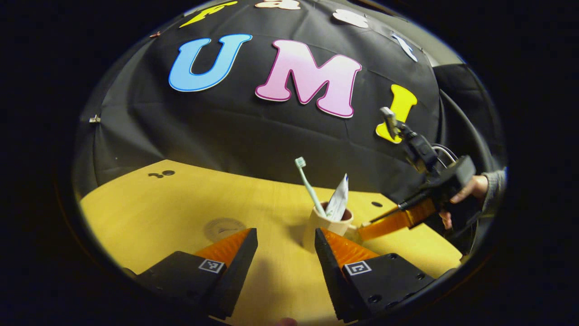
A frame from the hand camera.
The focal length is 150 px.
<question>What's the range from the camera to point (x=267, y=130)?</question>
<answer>roughly 49.5 cm</answer>
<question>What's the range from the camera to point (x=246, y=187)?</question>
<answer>roughly 48.8 cm</answer>
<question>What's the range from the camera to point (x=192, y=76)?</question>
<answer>roughly 34.1 cm</answer>
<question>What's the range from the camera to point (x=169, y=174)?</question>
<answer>roughly 40.2 cm</answer>
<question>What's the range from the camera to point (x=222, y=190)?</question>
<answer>roughly 42.4 cm</answer>
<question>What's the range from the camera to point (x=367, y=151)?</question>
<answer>roughly 55.6 cm</answer>
